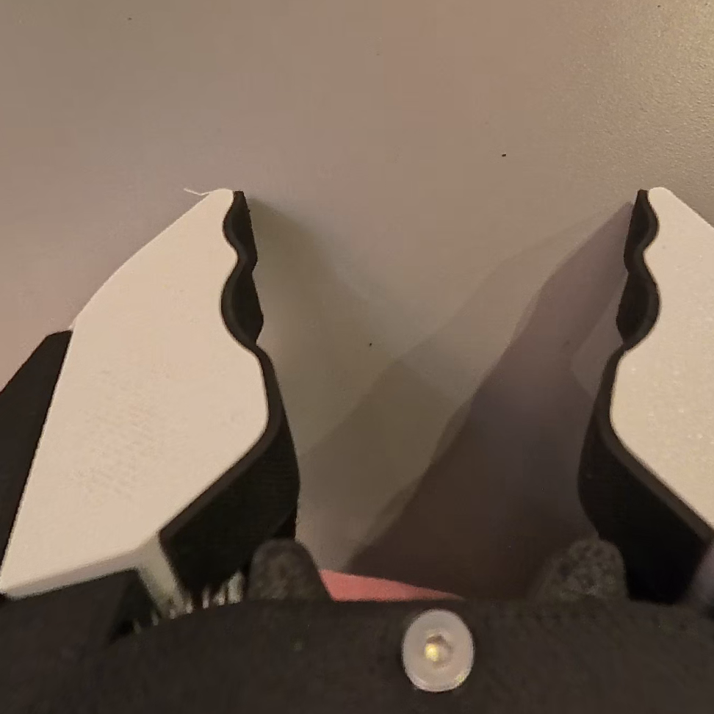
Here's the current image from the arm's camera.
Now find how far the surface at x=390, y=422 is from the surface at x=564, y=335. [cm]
4.5 cm.
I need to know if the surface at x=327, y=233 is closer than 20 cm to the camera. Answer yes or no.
Yes.
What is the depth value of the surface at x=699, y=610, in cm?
6.5 cm.
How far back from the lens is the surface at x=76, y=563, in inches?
2.7 in.
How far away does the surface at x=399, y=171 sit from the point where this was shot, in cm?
13.7 cm.
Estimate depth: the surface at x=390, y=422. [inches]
5.5 in.
